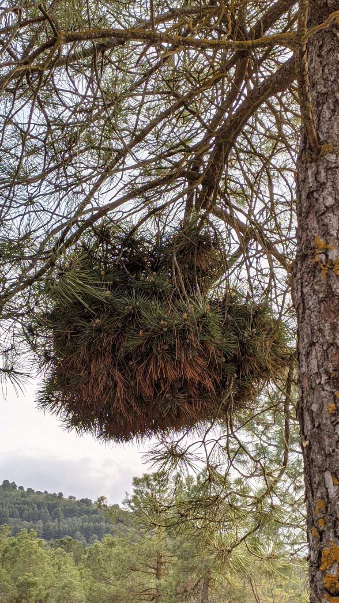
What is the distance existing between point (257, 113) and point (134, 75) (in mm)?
793

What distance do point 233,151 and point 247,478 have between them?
5.43 ft

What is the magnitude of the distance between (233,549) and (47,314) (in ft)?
4.86

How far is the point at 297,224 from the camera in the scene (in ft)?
4.57

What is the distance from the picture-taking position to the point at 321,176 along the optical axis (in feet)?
4.51

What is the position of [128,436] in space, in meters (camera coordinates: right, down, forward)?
(-0.17, 0.56, 2.00)

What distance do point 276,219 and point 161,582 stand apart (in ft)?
29.4

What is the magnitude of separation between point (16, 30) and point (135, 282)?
31.8 inches

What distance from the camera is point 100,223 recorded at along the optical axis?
1.90 m

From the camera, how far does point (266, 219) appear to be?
96.4 inches

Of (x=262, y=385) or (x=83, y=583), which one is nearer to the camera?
(x=262, y=385)

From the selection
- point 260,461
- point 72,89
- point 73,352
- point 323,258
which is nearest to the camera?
point 323,258

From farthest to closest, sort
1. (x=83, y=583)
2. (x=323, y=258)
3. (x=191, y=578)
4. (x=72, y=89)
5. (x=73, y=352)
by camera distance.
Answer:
(x=83, y=583) → (x=191, y=578) → (x=72, y=89) → (x=73, y=352) → (x=323, y=258)

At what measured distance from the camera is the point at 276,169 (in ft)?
7.33

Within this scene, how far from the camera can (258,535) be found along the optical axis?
2.38 metres

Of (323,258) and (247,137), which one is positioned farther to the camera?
(247,137)

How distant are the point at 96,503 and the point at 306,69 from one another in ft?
24.5

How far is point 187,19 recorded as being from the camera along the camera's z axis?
1913 mm

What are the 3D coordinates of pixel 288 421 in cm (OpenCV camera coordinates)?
(54, 55, 220)

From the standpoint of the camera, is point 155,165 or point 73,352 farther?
point 155,165

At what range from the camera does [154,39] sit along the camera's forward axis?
152 centimetres

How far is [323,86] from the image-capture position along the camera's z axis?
1.50m

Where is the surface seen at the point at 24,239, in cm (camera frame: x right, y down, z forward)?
(-55, -23, 190)
